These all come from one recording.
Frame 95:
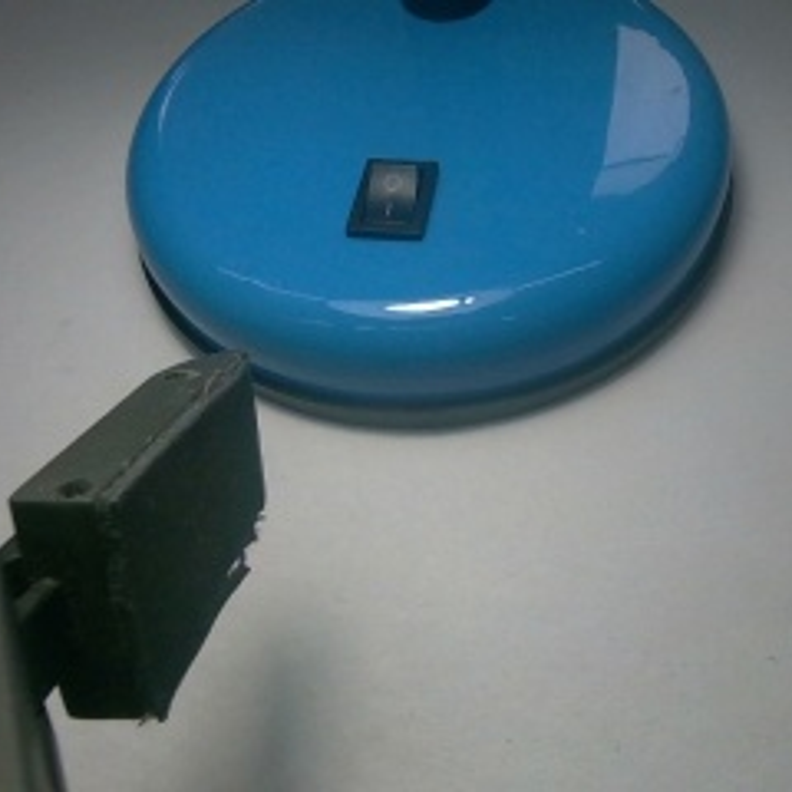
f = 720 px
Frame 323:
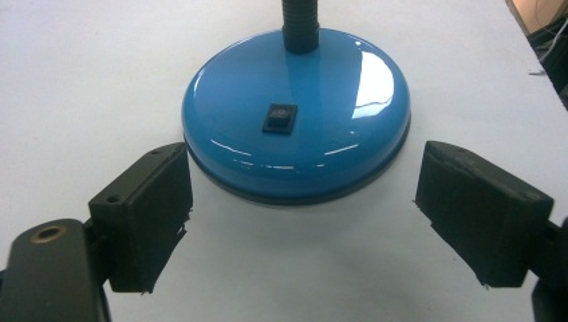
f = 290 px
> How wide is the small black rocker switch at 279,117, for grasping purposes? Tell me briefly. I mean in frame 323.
The small black rocker switch at 279,117 measures 0.6 inches across.
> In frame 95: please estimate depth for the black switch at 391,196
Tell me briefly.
Looking through the camera, the black switch at 391,196 is about 5.5 inches away.
